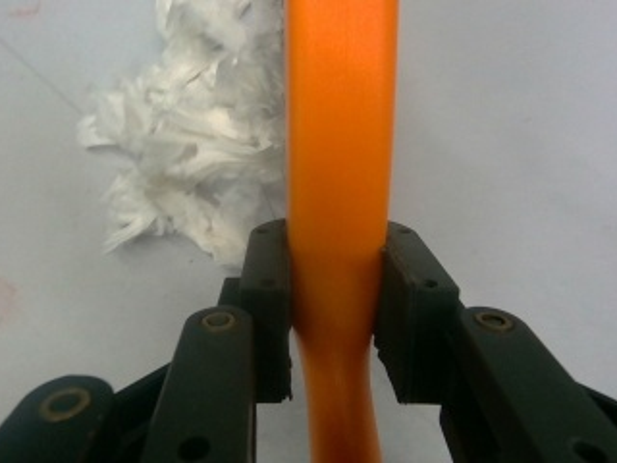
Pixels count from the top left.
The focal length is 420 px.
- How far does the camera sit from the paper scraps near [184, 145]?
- The paper scraps near [184, 145] sits about 18.0 cm away.
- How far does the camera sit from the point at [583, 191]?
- The point at [583, 191] sits about 15.5 cm away.
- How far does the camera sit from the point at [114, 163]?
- The point at [114, 163] sits about 18.8 cm away.
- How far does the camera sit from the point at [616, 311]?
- The point at [616, 311] sits about 15.0 cm away.
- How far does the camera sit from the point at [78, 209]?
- The point at [78, 209] sits about 18.9 cm away.
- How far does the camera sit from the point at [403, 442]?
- The point at [403, 442] sits about 15.9 cm away.
